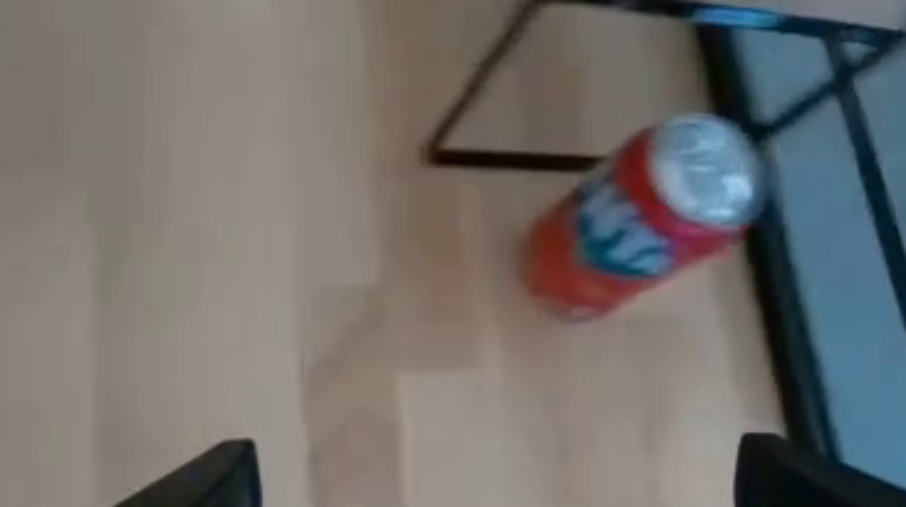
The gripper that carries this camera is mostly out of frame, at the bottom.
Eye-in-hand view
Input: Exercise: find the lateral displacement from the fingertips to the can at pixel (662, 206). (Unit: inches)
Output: 3.6 inches right.
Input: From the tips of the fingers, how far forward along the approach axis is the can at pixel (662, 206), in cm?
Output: 24.6 centimetres.
